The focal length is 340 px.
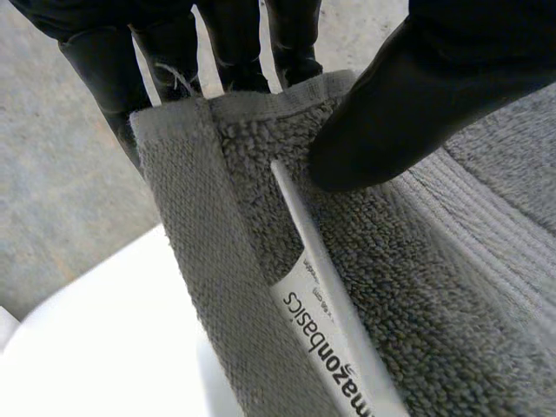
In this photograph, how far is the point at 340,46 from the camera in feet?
1.989

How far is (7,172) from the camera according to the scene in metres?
0.458

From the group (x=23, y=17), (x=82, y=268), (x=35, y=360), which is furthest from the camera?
(x=82, y=268)

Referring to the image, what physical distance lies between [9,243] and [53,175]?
0.371 ft

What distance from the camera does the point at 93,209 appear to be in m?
0.507

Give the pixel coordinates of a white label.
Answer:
(334, 347)

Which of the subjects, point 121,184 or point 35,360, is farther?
point 121,184

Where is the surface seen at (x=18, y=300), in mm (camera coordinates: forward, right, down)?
(492, -379, 129)

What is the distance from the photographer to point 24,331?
43.4 cm

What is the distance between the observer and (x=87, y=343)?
305 mm

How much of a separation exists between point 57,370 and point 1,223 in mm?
287

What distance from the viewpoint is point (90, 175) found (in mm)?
496

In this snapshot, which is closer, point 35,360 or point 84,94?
point 35,360

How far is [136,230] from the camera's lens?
0.535 m

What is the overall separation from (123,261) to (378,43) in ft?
1.900

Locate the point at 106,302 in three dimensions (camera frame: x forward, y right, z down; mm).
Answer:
(366, -186, 99)

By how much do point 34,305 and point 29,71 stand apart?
0.330 meters

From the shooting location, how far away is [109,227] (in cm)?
52.0
